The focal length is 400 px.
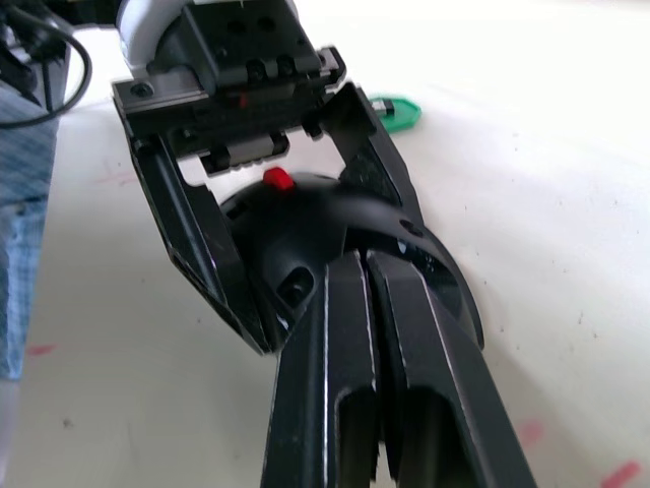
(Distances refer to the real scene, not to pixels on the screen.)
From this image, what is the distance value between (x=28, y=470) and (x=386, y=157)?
14.4 cm

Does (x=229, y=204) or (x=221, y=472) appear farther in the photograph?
(x=229, y=204)

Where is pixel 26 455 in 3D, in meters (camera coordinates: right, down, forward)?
(-0.083, 0.059, 0.109)

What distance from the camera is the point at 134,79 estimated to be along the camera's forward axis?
0.390 feet

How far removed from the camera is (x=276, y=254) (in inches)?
4.38

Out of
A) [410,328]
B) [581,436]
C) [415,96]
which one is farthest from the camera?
[415,96]

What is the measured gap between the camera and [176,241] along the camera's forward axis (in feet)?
0.364

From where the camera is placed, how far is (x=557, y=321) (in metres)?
0.120

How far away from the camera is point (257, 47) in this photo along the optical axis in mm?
125

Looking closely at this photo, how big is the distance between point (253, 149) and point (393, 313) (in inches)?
4.13

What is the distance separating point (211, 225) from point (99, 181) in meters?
0.145

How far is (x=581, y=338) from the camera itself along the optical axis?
0.115 m

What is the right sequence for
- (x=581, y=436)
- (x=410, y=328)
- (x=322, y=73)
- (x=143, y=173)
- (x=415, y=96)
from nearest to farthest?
(x=410, y=328)
(x=581, y=436)
(x=143, y=173)
(x=322, y=73)
(x=415, y=96)

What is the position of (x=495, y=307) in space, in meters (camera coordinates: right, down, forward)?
(0.055, 0.021, 0.127)

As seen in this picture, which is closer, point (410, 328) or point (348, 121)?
point (410, 328)

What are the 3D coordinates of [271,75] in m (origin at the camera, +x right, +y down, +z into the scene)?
(-0.017, -0.053, 0.126)

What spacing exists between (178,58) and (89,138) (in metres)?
0.173

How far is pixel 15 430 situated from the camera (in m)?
0.115

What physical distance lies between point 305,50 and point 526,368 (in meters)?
0.121

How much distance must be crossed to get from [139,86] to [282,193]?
5.3cm

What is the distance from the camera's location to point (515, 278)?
13.3 centimetres

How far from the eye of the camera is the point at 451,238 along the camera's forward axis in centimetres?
14.6
